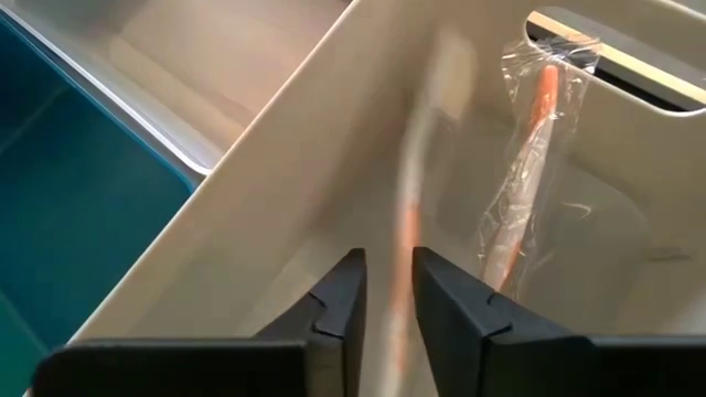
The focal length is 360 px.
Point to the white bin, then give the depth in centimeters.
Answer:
[331,165], 14.2 centimeters

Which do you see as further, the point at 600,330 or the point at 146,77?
the point at 146,77

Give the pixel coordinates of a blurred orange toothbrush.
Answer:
(409, 222)

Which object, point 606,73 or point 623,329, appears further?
point 623,329

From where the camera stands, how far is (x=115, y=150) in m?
0.200

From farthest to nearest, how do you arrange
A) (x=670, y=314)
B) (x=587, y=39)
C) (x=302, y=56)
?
(x=302, y=56), (x=670, y=314), (x=587, y=39)

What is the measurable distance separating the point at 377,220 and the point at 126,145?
5.91 inches

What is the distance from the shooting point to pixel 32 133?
211 mm

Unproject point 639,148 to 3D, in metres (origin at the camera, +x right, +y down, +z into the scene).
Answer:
(0.101, -0.018, 0.128)

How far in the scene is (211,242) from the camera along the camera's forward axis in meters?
0.108

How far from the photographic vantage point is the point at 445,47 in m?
0.140

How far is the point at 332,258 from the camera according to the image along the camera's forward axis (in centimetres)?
16.3

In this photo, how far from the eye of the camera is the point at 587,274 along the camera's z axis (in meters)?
0.147

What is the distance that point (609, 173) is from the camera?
152 mm

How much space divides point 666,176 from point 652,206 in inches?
0.77

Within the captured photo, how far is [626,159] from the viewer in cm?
13.7

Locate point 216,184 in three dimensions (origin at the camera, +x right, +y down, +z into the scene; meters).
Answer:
(-0.039, -0.004, 0.097)

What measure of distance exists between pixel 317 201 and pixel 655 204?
139mm
